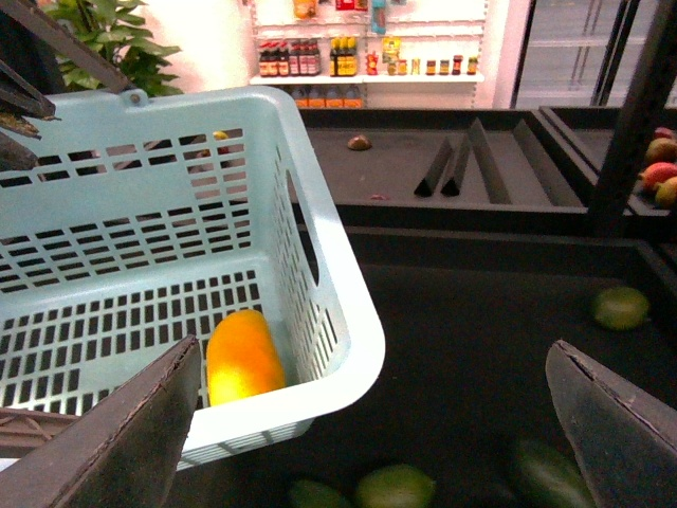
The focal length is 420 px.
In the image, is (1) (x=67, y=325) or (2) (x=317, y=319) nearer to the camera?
(2) (x=317, y=319)

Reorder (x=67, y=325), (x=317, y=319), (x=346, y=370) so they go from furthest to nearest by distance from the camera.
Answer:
(x=67, y=325) > (x=317, y=319) > (x=346, y=370)

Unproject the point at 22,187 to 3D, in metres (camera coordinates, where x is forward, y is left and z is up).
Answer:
(0.358, 0.271, 0.061)

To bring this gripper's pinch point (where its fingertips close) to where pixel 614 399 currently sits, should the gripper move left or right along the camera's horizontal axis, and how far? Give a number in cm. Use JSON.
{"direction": "right", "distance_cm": 4.4}

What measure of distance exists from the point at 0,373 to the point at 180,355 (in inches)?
16.99

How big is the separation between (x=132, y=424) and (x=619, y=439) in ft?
0.288

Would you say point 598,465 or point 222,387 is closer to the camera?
point 598,465

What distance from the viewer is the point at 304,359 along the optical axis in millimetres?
384

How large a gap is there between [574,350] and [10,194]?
1.419 ft

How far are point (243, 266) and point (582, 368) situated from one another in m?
0.423

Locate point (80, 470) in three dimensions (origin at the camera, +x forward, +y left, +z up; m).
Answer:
(0.061, 0.038, -0.031)

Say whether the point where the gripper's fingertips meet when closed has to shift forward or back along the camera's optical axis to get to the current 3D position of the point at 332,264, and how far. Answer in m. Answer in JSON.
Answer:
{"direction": "forward", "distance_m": 0.157}

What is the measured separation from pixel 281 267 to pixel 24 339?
27.4 centimetres

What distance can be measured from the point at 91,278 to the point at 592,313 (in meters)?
0.718

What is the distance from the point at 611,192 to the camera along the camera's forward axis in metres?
0.735

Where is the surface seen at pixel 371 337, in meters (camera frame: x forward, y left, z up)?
(0.223, -0.017, -0.041)

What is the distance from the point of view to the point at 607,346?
630 millimetres

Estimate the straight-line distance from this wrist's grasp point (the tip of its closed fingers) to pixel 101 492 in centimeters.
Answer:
5.9

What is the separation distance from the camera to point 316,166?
12.27 inches

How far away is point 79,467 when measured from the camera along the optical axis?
61 millimetres

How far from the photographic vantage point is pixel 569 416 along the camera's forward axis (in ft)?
0.299

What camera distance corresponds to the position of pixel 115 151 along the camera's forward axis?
0.363 m

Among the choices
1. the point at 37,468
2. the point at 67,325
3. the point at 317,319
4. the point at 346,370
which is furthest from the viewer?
the point at 67,325

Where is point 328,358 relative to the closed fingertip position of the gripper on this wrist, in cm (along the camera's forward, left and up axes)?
(17.4, 1.5, -4.2)

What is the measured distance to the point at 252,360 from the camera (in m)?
0.355

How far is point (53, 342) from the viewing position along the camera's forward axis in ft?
1.390

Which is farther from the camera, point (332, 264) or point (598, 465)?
point (332, 264)
